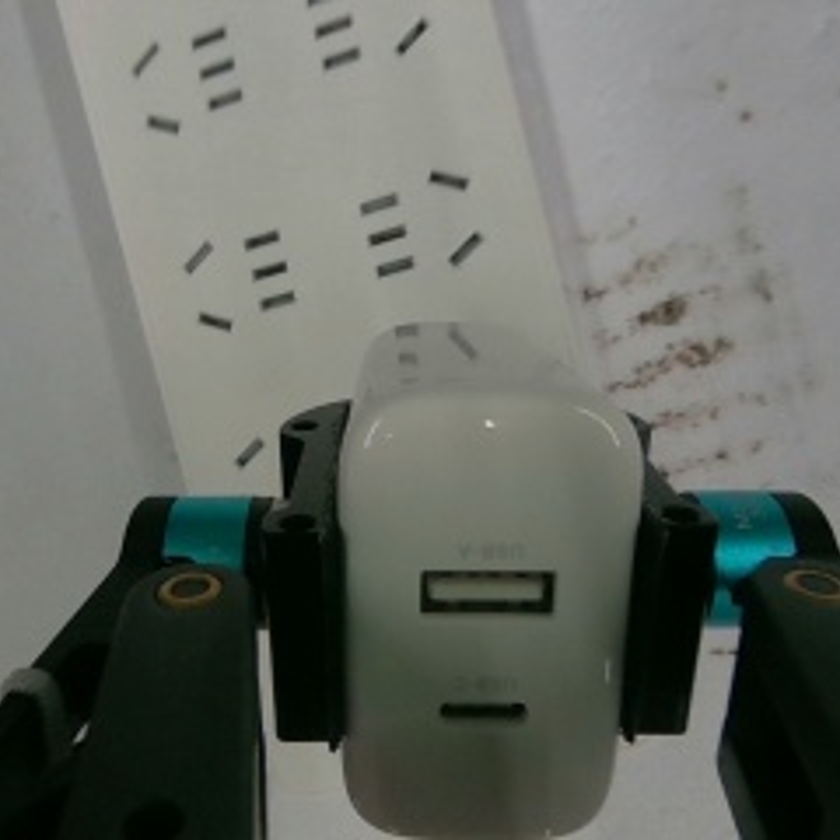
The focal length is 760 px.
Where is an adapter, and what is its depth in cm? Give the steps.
Pixel: (488, 481)
Edge pixels: (348, 579), (628, 579)
Apparent span = 628 - 348 = 280 px
Real span ~ 2.9 cm
Distance from the camera = focal length * real span / apparent span = 760 * 2.9 / 280 = 7.9 cm
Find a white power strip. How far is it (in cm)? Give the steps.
Pixel: (309, 124)
Edge pixels: (127, 257), (526, 152)
Apparent span = sqrt((526 - 127)**2 + (257 - 152)**2) = 413 px
Real span ~ 8.5 cm
Distance from the camera = focal length * real span / apparent span = 760 * 8.5 / 413 = 15.6 cm
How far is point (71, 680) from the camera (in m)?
0.07
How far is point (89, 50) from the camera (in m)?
0.16
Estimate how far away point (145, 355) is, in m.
0.19
